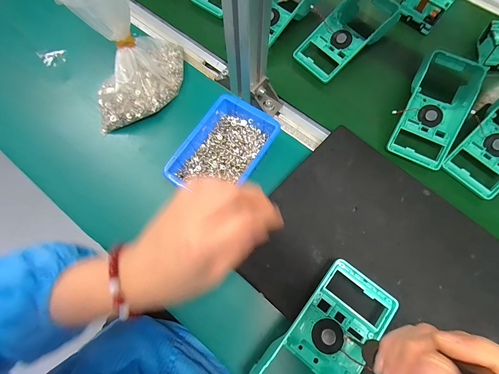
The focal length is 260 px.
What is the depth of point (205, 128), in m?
0.345
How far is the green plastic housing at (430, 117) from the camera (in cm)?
40.4
